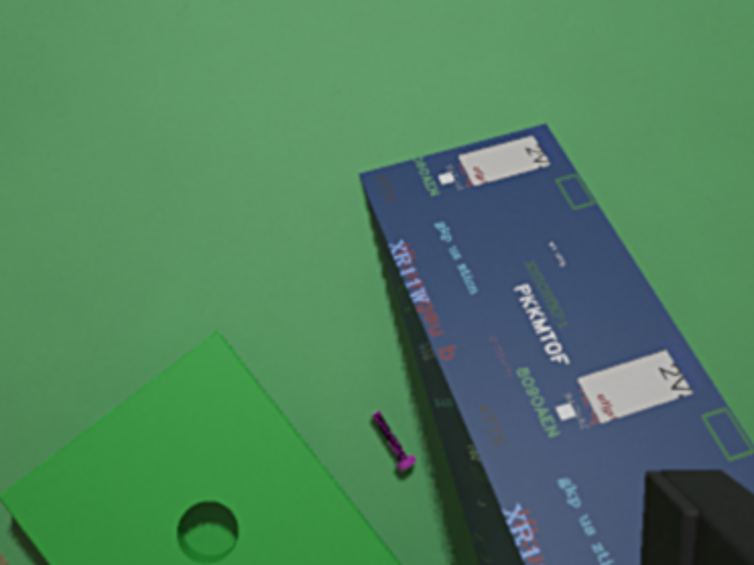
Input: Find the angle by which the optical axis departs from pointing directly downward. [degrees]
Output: 11
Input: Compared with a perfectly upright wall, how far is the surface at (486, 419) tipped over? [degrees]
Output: 63
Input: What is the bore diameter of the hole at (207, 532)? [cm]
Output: 1.5
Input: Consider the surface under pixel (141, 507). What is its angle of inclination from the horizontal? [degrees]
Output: 0
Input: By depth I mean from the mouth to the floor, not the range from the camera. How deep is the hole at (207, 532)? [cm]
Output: 1.0
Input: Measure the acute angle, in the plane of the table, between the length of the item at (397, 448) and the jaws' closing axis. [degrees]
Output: 58
